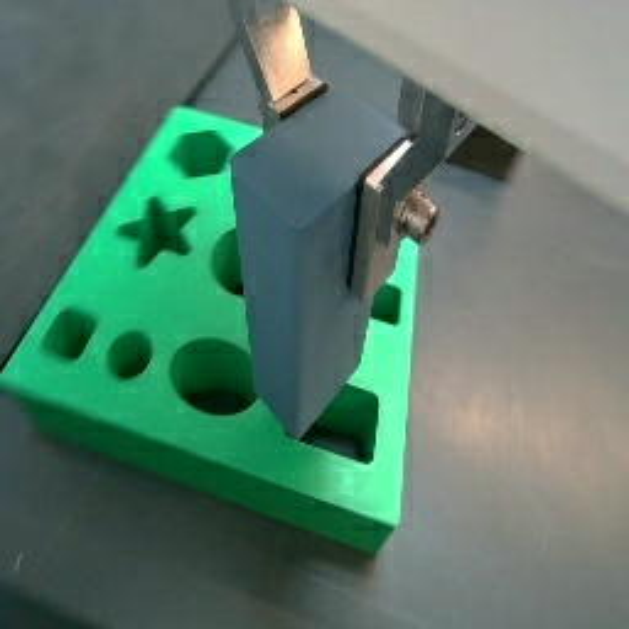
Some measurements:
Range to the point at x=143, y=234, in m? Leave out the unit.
0.287
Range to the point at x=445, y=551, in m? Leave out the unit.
0.238
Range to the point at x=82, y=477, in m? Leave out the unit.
0.239
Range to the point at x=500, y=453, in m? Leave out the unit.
0.272
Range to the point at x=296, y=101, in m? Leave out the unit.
0.131
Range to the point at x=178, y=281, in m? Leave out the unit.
0.256
